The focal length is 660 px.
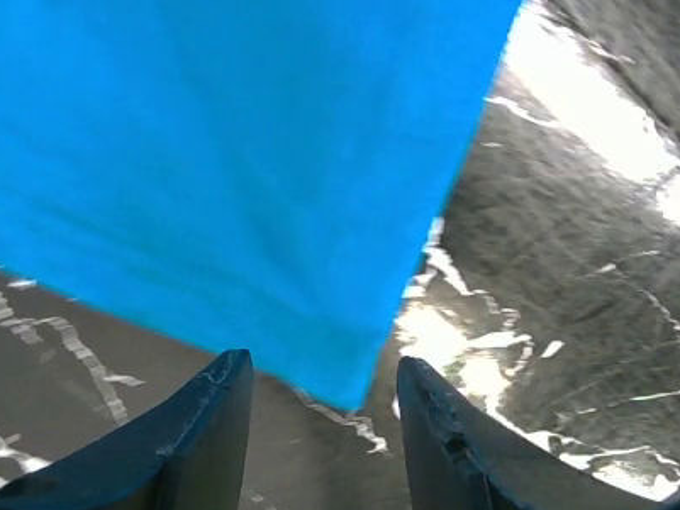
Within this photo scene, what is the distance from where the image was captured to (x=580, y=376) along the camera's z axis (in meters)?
0.188

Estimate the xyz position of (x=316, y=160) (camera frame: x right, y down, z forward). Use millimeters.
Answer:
(-6, -24, 170)

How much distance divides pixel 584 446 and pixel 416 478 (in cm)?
9.0

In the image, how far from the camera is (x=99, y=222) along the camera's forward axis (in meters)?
0.180

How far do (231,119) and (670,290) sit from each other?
12.4 cm

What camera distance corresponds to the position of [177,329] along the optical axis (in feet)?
0.622

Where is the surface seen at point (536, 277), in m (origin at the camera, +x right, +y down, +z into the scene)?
(0.053, 0.006, 0.179)

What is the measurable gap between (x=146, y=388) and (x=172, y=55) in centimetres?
9.8

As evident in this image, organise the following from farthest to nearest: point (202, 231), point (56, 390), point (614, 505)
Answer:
point (56, 390) → point (202, 231) → point (614, 505)

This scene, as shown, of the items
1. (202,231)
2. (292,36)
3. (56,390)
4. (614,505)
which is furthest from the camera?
(56,390)

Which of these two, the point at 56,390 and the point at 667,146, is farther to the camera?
the point at 56,390

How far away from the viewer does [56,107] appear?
6.68 inches

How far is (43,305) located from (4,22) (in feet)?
0.253

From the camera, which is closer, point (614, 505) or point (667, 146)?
point (614, 505)

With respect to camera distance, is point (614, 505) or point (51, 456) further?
point (51, 456)

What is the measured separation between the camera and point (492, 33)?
15.8 cm

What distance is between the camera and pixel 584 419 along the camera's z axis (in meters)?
0.192

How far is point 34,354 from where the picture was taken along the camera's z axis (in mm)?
197

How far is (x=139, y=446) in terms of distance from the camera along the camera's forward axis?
9.0cm

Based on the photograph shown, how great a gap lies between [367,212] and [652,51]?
0.078 meters

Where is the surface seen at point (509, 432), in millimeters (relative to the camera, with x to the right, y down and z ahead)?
(26, 27, 99)

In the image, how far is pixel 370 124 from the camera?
0.544 feet

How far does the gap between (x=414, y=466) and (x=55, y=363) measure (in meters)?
0.121
